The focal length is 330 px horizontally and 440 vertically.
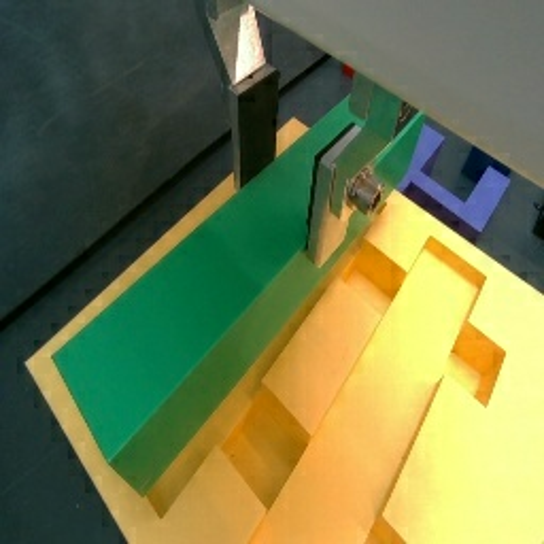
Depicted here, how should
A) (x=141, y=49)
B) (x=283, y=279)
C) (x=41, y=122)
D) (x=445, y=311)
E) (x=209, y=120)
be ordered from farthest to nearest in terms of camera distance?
(x=209, y=120)
(x=141, y=49)
(x=41, y=122)
(x=445, y=311)
(x=283, y=279)

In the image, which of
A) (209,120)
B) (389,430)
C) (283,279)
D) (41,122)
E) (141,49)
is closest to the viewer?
(283,279)

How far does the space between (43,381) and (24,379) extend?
77 millimetres

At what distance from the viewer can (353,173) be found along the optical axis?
10.9 cm

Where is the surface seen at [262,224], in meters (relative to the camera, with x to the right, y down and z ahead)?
(-0.001, -0.016, 0.141)

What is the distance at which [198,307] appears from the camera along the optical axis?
4.72 inches

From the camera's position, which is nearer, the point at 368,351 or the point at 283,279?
the point at 283,279

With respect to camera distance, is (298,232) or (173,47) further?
(173,47)

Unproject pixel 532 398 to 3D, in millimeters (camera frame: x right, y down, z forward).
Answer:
(141, 49, 175)

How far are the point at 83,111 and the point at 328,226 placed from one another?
0.784 ft

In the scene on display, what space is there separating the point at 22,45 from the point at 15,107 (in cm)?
3.4

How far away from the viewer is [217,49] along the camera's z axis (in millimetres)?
118

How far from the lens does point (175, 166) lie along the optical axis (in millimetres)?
314

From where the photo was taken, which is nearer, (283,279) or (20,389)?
(283,279)

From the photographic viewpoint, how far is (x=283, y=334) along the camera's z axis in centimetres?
19.8

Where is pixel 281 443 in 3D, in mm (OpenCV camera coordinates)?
(9, 70, 185)

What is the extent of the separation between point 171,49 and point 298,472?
0.291 metres

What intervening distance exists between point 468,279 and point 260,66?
175 millimetres

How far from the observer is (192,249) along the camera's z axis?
5.18 inches

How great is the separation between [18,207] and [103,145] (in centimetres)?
7.2

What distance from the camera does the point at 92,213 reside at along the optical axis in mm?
273

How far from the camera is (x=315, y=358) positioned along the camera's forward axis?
182 millimetres

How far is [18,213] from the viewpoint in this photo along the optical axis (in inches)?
9.55
